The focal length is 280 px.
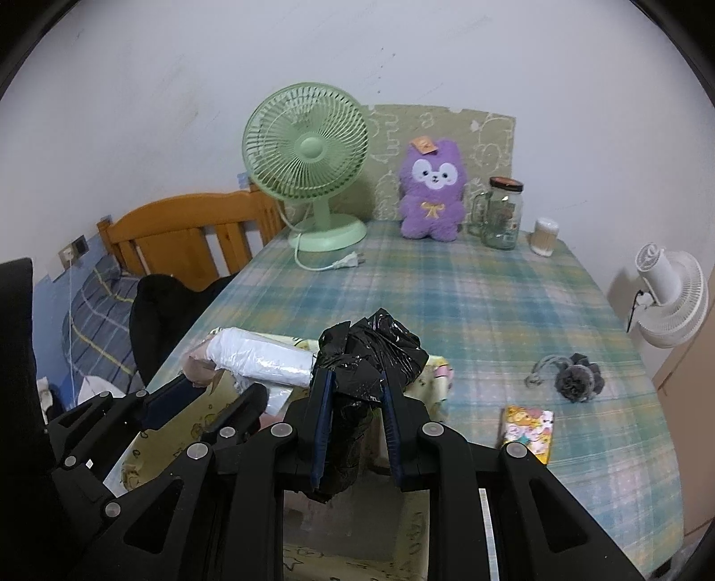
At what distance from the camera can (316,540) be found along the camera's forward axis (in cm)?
15.6

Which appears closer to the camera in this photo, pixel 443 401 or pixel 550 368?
pixel 443 401

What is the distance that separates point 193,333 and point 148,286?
463 mm

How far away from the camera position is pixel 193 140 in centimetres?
56.8

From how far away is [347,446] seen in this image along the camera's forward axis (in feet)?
0.367

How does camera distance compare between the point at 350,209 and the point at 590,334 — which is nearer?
the point at 590,334

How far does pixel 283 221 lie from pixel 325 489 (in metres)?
0.667

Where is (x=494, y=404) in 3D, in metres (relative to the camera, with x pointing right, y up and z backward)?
(0.144, -0.099, -0.247)

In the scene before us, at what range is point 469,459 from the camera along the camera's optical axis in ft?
0.205

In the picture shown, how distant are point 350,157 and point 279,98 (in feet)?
0.522

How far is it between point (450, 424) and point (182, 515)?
0.807ft

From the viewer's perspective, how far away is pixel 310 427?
0.080m

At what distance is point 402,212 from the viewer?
0.543 metres

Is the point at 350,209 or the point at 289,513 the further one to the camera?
the point at 350,209

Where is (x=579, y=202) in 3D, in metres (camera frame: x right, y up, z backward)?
(0.561, 0.263, -0.479)

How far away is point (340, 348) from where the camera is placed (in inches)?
5.35

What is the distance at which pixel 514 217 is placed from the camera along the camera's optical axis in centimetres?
45.9
